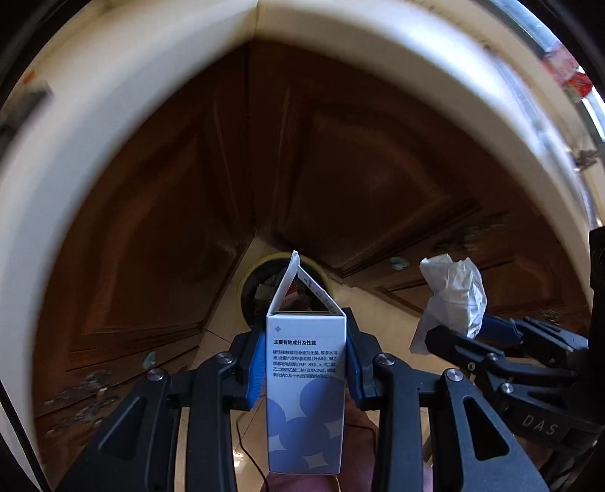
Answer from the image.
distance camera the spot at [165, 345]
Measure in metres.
0.378
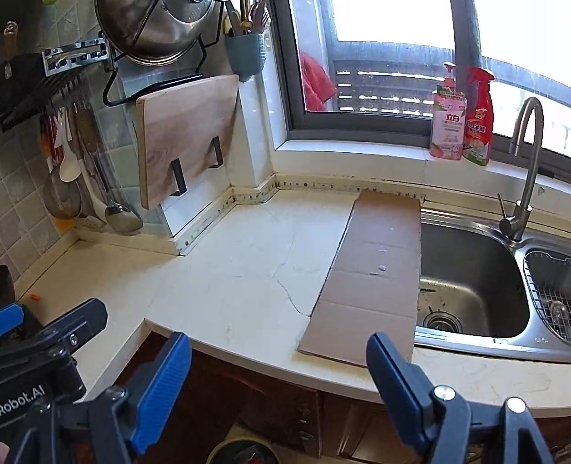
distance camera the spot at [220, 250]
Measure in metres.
0.609
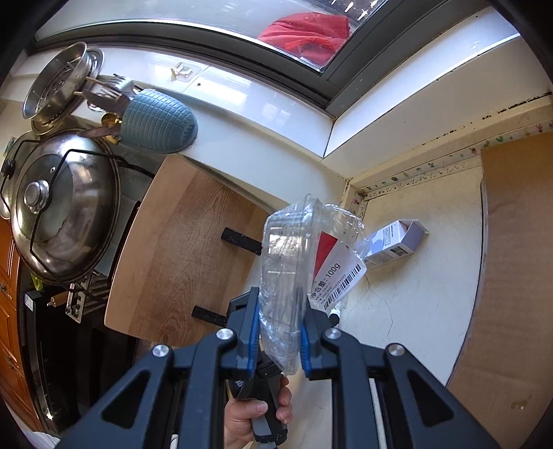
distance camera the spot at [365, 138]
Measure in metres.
0.271
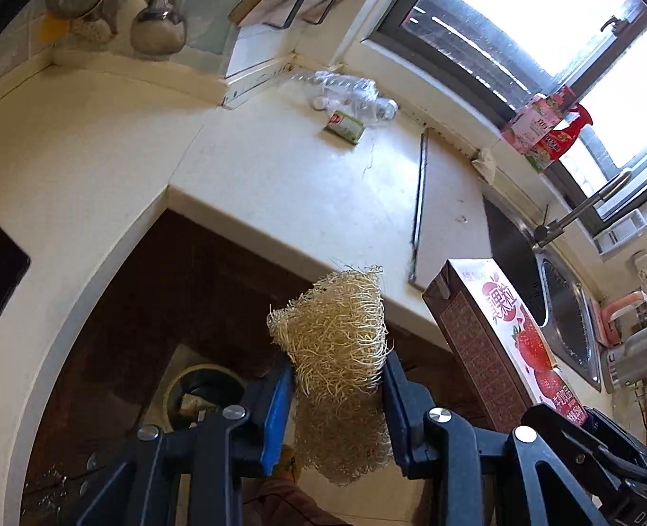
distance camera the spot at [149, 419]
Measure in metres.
0.687
